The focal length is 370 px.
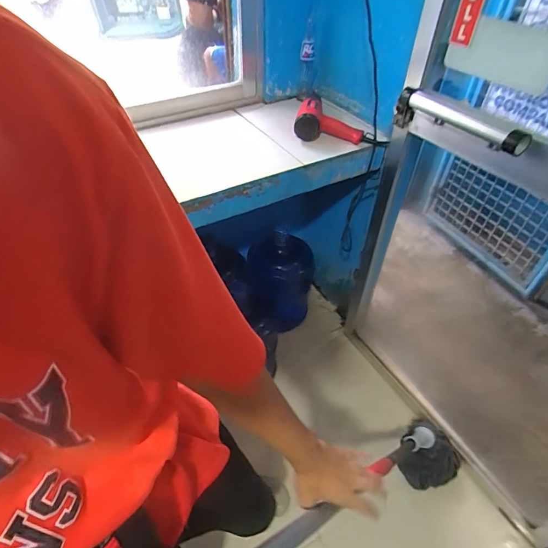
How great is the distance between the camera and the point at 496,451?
1.317 metres

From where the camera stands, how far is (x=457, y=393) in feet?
4.746

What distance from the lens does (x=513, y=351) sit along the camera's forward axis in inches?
63.98

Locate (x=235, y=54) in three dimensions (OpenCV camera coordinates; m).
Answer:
(-0.130, -0.734, 1.242)

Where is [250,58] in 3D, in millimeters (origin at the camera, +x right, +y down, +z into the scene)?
(-78, -697, 1203)

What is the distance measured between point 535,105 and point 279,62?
1087mm

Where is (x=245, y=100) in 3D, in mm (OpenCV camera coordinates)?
(-98, -584, 1252)

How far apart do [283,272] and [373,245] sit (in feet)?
1.131

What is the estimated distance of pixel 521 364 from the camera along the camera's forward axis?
1.567m

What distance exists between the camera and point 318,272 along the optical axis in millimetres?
1661

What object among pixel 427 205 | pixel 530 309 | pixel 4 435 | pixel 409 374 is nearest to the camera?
pixel 4 435

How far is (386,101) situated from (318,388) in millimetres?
1091

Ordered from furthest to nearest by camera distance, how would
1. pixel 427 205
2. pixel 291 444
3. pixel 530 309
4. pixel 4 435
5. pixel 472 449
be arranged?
pixel 427 205
pixel 530 309
pixel 472 449
pixel 291 444
pixel 4 435

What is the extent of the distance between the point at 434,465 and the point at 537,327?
96.5 cm

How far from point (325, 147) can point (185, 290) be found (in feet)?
3.025

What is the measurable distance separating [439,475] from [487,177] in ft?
4.480

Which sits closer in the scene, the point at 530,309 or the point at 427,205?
the point at 530,309

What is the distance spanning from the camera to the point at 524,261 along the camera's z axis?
1823mm

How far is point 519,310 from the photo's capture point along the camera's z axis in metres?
1.825

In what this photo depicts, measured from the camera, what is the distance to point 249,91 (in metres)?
1.340

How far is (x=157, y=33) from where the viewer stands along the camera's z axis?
1.009 m

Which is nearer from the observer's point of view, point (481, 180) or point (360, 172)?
point (360, 172)
